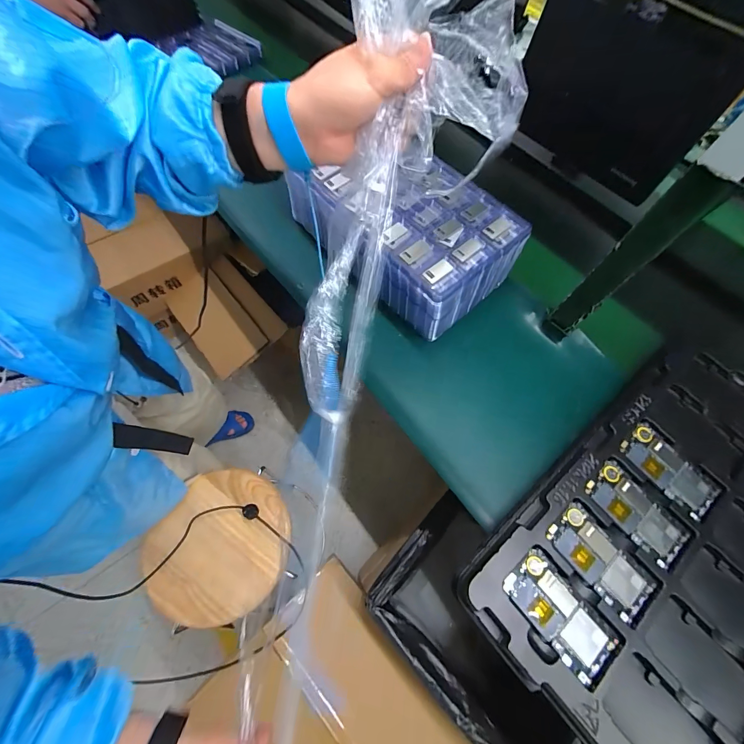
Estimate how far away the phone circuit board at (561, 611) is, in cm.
39.5
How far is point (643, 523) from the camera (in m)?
0.440
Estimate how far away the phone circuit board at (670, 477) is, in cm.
46.7
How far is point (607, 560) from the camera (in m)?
0.416
